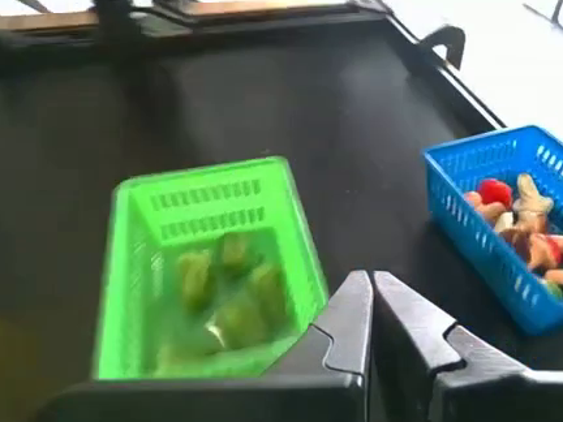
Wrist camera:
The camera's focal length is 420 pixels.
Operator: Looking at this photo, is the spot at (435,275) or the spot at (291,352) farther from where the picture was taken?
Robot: The spot at (435,275)
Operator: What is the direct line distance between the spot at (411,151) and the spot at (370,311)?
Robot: 35.7 centimetres
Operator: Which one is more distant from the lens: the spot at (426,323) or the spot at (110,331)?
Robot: The spot at (110,331)
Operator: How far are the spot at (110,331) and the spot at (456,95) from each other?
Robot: 41.5 centimetres
